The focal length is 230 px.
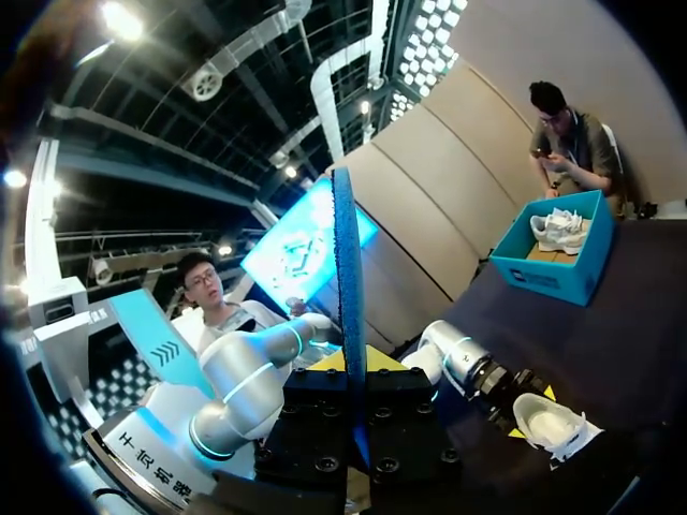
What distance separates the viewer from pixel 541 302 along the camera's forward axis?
498 mm

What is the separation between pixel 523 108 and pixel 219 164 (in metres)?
6.01

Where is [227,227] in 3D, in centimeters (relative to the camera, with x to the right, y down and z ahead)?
(-392.5, -106.9, 585.8)

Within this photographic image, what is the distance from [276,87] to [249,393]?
17.552ft

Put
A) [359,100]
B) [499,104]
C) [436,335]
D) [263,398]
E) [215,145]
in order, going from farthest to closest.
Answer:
[359,100] → [215,145] → [499,104] → [436,335] → [263,398]

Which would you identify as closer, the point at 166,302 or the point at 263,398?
the point at 263,398

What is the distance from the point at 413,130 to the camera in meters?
2.07

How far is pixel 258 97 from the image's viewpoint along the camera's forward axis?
11.098 ft

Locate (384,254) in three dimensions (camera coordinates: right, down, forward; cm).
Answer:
(22.8, -8.0, 199.5)

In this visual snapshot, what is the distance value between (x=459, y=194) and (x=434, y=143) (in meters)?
0.62

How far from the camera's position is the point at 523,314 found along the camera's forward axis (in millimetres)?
534

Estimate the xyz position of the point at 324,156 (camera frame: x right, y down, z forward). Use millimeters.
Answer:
(-1045, -3285, 6290)

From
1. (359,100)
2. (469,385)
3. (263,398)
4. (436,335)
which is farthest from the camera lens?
(359,100)

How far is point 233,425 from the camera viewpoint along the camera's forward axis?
0.27 m

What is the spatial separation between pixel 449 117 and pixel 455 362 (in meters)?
2.56

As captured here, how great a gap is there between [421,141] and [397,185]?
612 mm

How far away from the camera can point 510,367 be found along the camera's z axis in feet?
1.46

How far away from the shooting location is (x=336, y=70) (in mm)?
3535

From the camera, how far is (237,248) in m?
6.22

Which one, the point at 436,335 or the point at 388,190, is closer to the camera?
the point at 436,335

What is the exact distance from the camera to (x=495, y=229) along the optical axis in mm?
2199

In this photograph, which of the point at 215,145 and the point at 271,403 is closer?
the point at 271,403

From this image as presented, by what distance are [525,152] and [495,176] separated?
1.749 ft
